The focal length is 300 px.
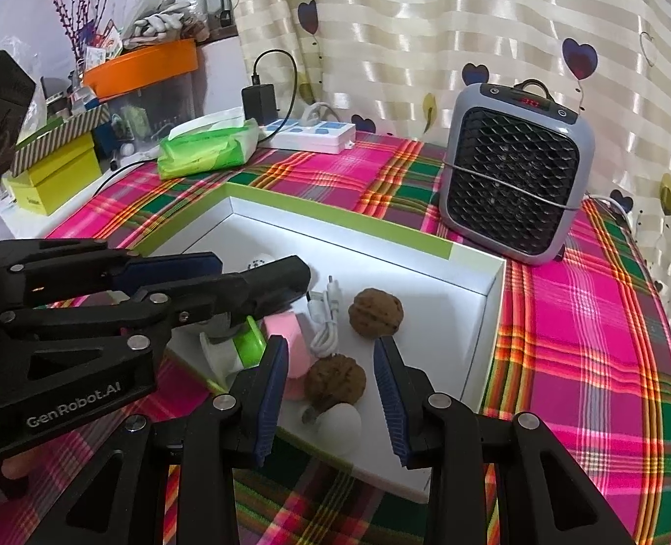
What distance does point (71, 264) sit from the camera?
95 mm

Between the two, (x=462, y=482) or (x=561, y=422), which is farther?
(x=561, y=422)

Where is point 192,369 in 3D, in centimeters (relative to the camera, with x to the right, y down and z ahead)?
(-7.0, 4.8, 13.2)

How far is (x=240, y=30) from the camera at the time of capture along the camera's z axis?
40.4 centimetres

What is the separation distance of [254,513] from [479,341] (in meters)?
0.152

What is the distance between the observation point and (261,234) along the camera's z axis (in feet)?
0.817

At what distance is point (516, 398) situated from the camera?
0.456ft

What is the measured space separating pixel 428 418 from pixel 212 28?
74.0 centimetres

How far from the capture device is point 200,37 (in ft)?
1.474

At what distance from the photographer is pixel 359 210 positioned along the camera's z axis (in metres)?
0.278

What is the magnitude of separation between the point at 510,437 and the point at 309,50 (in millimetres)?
555

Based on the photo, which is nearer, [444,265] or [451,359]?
[451,359]

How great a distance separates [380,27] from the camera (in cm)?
33.8

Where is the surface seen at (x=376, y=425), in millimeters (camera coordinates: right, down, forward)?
(21, 76, 136)

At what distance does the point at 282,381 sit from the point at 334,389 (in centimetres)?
4.2

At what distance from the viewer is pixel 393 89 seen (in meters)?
0.403

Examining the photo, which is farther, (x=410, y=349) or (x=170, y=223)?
(x=170, y=223)

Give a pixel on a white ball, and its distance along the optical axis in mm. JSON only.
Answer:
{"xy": [340, 423], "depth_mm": 121}
